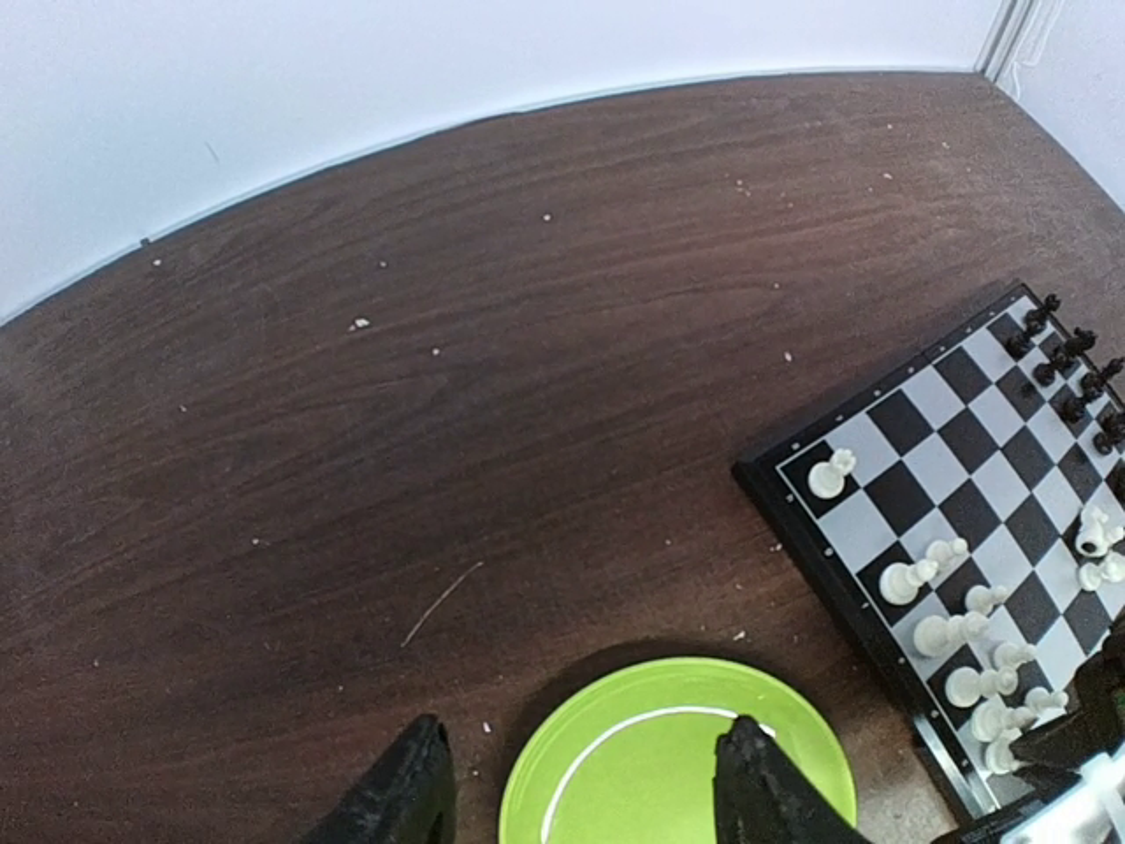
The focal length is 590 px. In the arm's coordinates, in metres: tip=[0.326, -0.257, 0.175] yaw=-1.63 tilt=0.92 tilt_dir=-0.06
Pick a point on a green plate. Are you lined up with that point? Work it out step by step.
Green plate: pixel (616, 769)
Where the gripper would land if lowered vertically: (582, 739)
Gap right in the picture ≈ 0.015 m
Gap up in the picture ≈ -0.013 m
Picture right, in the arm's axes = (cos(yaw), sin(yaw)) = (cos(-1.63), sin(-1.63)) = (-0.059, -0.998)
Picture up, in the arm's axes = (-sin(yaw), cos(yaw)) = (0.998, -0.059)
Move = gap right × picture right + gap up × picture up = 0.015 × (-0.059, -0.998) + (-0.013) × (0.998, -0.059) = (-0.014, -0.014) m
Goal = tip + move = (0.326, -0.257) + (-0.014, -0.014) = (0.312, -0.271) m
Length of the move = √((-0.014)² + (-0.014)²) = 0.01980 m
Lined up (within 0.02 m)? 0.01980 < 0.02, so yes
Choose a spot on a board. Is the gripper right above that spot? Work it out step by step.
Board: pixel (967, 452)
Where the gripper would land if lowered vertically: (582, 739)
Gap right in the picture ≈ 0.212 m
Gap up in the picture ≈ 0.130 m
Picture right, in the arm's axes = (cos(yaw), sin(yaw)) = (cos(-1.63), sin(-1.63)) = (-0.059, -0.998)
Picture up, in the arm's axes = (-sin(yaw), cos(yaw)) = (0.998, -0.059)
Move = gap right × picture right + gap up × picture up = 0.212 × (-0.059, -0.998) + 0.130 × (0.998, -0.059) = (0.117, -0.219) m
Goal = tip + move = (0.326, -0.257) + (0.117, -0.219) = (0.443, -0.476) m
Length of the move = √(0.117² + (-0.219)²) = 0.248 m
Lined up (within 0.02 m)? 0.248 ≥ 0.02, so no
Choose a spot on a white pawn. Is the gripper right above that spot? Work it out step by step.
White pawn: pixel (830, 473)
Where the gripper would land if lowered vertically: (582, 739)
Gap right in the picture ≈ 0.119 m
Gap up in the picture ≈ 0.116 m
Picture right, in the arm's axes = (cos(yaw), sin(yaw)) = (cos(-1.63), sin(-1.63)) = (-0.059, -0.998)
Picture up, in the arm's axes = (-sin(yaw), cos(yaw)) = (0.998, -0.059)
Move = gap right × picture right + gap up × picture up = 0.119 × (-0.059, -0.998) + 0.116 × (0.998, -0.059) = (0.109, -0.126) m
Goal = tip + move = (0.326, -0.257) + (0.109, -0.126) = (0.435, -0.383) m
Length of the move = √(0.109² + (-0.126)²) = 0.167 m
Lined up (within 0.02 m)? 0.167 ≥ 0.02, so no
